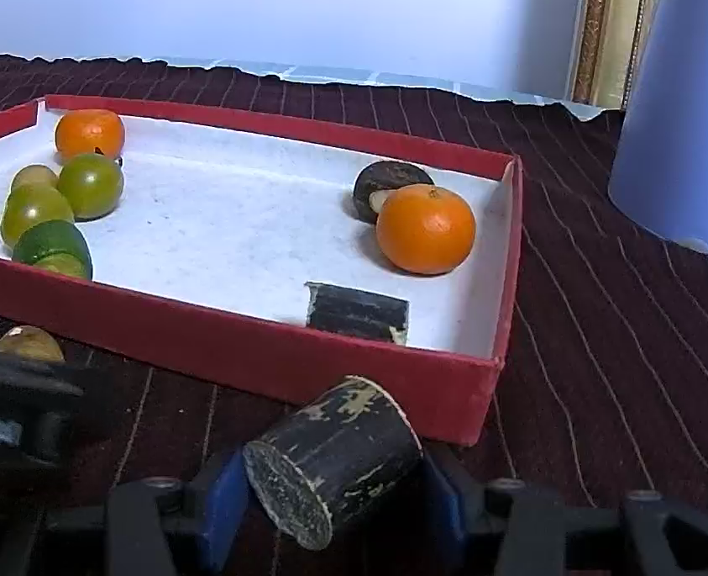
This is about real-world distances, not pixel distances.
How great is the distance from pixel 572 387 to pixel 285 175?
0.209m

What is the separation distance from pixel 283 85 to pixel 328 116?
10.8cm

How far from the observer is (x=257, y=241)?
0.932 feet

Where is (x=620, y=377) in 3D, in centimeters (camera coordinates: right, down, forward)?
(10.1, 3.3, 21.9)

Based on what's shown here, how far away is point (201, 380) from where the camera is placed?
7.89 inches

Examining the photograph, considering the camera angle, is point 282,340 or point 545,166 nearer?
point 282,340

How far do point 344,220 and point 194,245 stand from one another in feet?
0.248

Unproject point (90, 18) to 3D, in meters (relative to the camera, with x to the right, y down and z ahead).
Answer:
(-0.461, -0.479, 0.962)

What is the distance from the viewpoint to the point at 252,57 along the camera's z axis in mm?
928

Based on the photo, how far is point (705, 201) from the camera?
317 mm

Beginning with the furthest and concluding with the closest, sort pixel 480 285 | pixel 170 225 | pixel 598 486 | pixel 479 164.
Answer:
pixel 479 164 → pixel 170 225 → pixel 480 285 → pixel 598 486

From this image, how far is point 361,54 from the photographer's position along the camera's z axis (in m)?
0.885

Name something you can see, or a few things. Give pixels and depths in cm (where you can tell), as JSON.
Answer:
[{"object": "yellow-brown fruit", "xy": [27, 346]}, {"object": "dark striped cloth", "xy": [651, 341], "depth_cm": 24.1}, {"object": "red tray", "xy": [222, 350], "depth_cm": 18.7}]

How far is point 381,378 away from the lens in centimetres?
17.6

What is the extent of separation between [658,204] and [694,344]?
0.424 feet

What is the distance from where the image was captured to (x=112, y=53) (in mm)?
985

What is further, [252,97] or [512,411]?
[252,97]

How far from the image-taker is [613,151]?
483 millimetres
